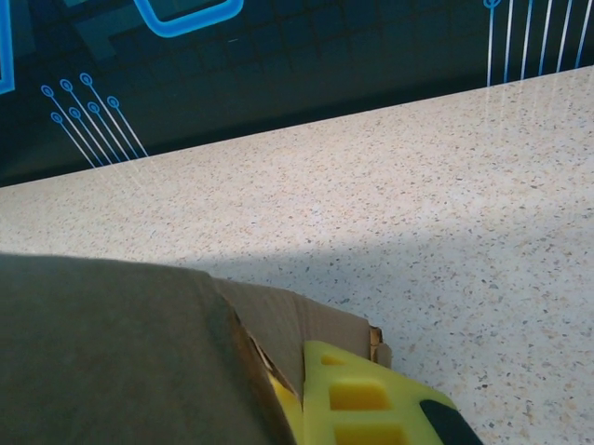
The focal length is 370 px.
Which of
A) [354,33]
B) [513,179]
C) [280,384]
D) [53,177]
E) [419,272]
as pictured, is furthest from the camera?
[53,177]

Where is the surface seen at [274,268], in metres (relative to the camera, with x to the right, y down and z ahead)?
(-0.020, 0.040, 0.314)

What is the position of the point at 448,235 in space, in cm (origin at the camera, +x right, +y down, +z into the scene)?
(11.9, 1.0, 28.4)

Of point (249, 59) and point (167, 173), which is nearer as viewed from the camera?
point (249, 59)

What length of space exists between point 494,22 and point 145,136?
489 millimetres

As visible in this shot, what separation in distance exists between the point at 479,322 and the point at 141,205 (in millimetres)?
399

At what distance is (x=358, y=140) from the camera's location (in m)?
0.420

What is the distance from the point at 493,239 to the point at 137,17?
0.467m

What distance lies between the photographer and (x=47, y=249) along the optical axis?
0.451 meters

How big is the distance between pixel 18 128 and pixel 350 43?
54.2 centimetres

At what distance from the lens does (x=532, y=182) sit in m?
0.298

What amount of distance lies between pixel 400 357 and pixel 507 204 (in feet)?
0.514

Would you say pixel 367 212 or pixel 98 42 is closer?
pixel 367 212

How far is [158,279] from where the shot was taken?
0.054 metres

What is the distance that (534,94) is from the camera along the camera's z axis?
384mm

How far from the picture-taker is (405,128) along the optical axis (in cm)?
41.1

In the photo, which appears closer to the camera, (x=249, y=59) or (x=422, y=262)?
(x=422, y=262)

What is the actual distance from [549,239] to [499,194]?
0.058m

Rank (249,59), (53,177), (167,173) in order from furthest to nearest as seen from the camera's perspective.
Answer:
(53,177)
(167,173)
(249,59)

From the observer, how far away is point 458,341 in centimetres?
22.3

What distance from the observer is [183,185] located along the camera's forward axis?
1.526 ft

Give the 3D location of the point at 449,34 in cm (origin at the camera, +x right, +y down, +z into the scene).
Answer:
(17.3, -21.2, 41.1)

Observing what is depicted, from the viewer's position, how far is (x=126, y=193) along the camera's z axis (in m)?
0.497
